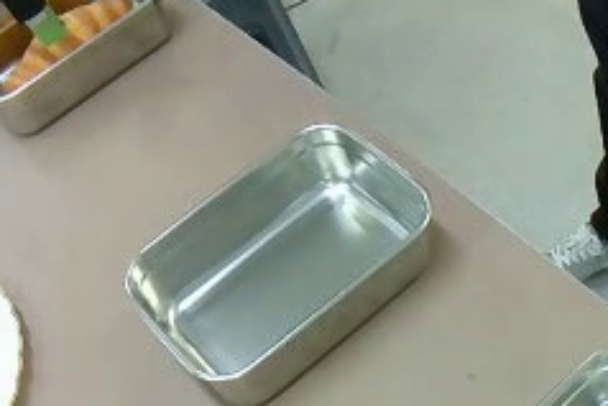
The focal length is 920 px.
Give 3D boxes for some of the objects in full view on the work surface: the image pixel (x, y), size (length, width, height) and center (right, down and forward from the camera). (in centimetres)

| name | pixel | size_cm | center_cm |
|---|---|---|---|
| shallow metal tray | [256, 284] | [18.8, 14.2, 5.2] | [-0.9, 4.0, 60.2] |

